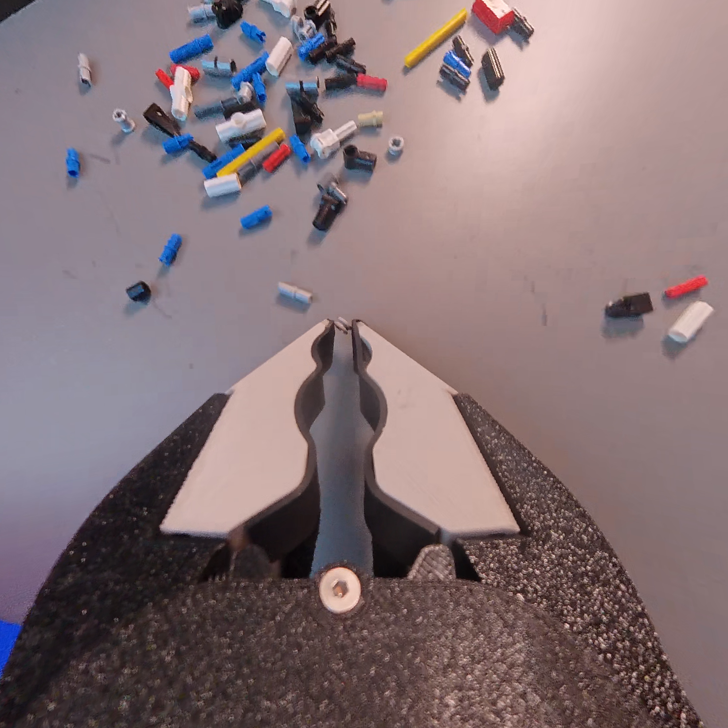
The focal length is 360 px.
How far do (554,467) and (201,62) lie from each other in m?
0.258

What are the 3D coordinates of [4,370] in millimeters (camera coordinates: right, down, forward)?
(-177, 3, 168)

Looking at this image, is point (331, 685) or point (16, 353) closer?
point (331, 685)

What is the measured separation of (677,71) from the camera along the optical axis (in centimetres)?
17.3

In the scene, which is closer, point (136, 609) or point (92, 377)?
point (136, 609)

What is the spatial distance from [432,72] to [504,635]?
225 mm

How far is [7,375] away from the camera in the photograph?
0.167 m

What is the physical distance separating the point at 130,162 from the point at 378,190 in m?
0.131

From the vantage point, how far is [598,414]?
152 millimetres

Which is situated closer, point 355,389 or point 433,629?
point 433,629

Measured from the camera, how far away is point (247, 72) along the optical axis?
0.180 meters

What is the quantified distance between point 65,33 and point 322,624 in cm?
31.4

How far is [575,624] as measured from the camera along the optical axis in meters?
0.053

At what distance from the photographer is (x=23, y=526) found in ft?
0.512

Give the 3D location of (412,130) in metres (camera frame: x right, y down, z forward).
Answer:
(0.023, -0.115, 0.176)

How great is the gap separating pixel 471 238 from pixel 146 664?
173 millimetres

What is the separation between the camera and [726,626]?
13.8 cm

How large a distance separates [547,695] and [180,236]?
0.663 ft

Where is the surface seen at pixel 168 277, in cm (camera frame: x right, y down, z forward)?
(-9.6, -4.3, 17.2)

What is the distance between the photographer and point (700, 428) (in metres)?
0.149

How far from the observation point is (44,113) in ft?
0.621
